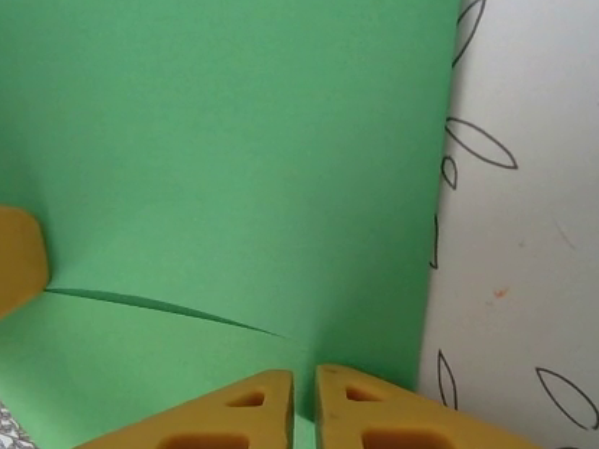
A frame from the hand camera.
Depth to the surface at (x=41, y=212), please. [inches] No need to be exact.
5 inches
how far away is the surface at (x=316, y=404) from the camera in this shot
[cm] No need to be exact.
9 centimeters
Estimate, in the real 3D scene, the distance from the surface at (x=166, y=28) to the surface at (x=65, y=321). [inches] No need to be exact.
3 inches
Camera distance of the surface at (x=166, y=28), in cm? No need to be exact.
10 centimeters
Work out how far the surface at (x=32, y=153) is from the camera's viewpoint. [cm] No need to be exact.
12 centimeters
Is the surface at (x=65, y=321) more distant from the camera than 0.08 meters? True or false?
true
